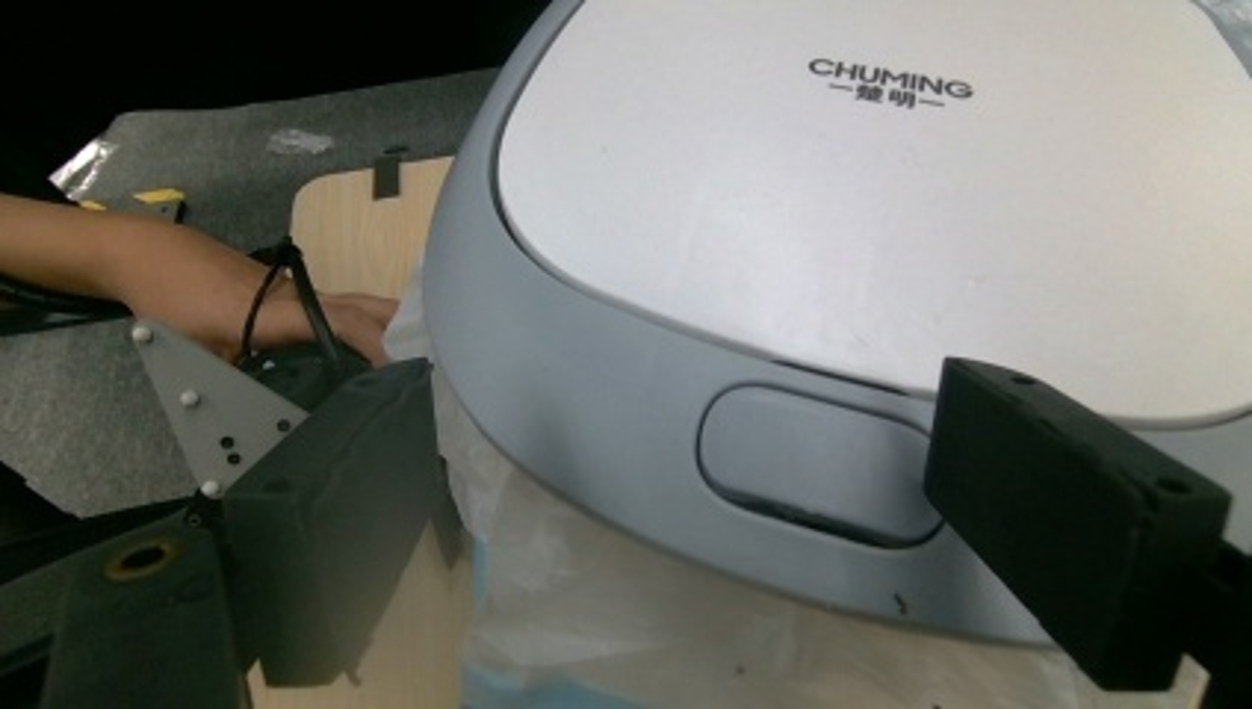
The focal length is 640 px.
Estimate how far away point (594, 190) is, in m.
0.14
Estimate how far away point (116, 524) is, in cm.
49.5
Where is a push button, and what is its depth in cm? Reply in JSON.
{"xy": [819, 462], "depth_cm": 10.4}
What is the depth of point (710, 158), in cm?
13.8
